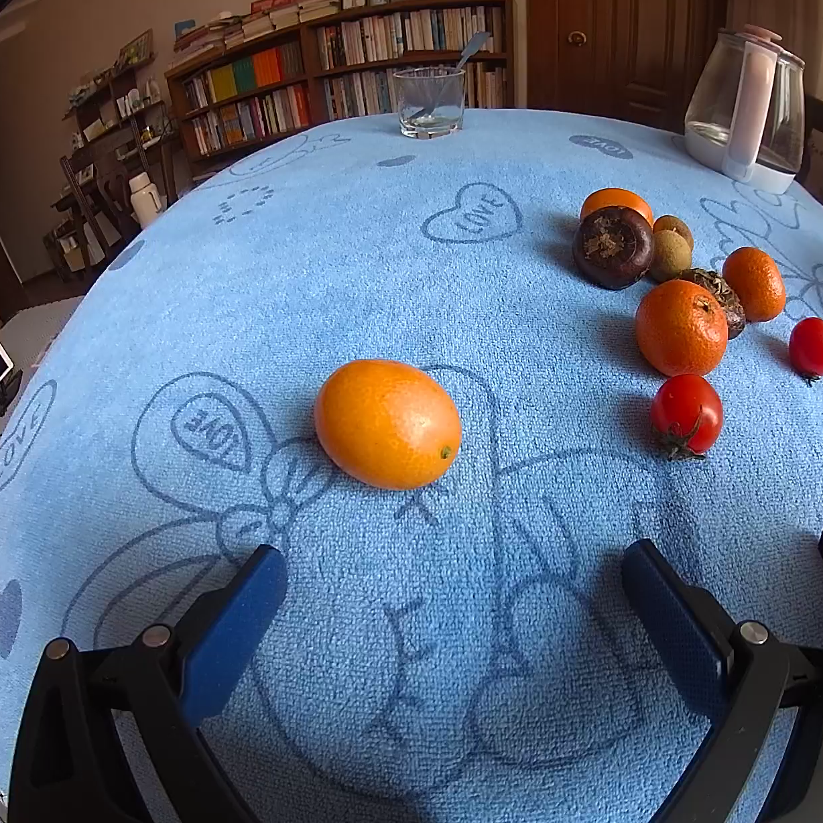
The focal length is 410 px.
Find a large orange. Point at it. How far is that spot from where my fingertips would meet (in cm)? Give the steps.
Where the fingertips would meet: at (453, 536), depth ≈ 13.1 cm
Large orange: at (389, 424), depth ≈ 10.6 cm
Ahead = object depth − fingertip depth = 10.6 − 13.1 = -2.5 cm
Right of the fingertips ≈ -1.7 cm
Down from the fingertips ≈ -3.6 cm
Total distance = √(ahead² + right² + down²) = √((-2.5)² + (-1.7)² + (-3.6)²) = 4.7 cm
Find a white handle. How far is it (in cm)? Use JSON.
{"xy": [742, 149], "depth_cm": 25.8}
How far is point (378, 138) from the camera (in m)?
0.346
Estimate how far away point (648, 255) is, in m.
0.169
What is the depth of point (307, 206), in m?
0.245
